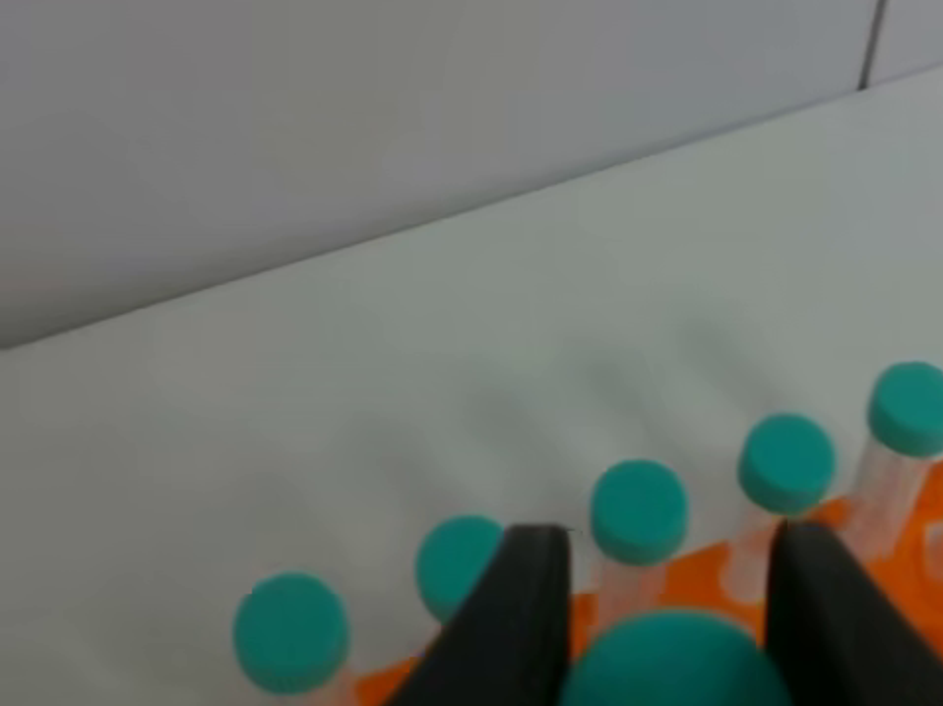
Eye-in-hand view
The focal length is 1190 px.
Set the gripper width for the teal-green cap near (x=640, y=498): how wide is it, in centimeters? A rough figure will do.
2 cm
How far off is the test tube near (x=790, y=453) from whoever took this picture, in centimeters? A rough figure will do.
25 cm
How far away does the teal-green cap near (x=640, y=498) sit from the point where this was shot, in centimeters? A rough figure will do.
25 cm
